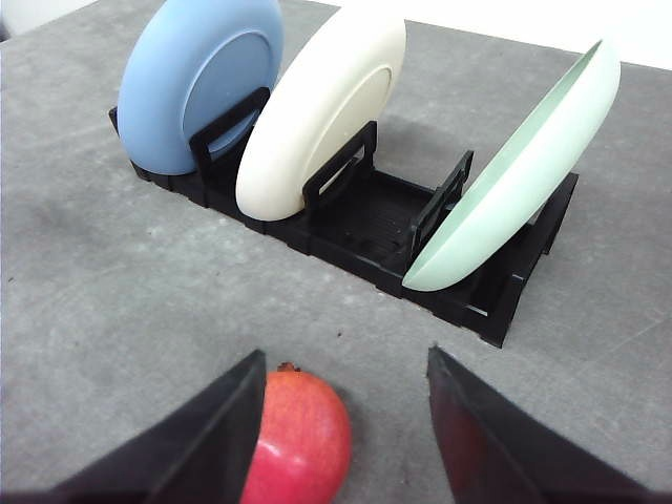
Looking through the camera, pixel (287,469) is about 237 millimetres away.
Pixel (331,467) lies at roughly 248 millimetres from the camera.
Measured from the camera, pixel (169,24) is 321 millimetres away.
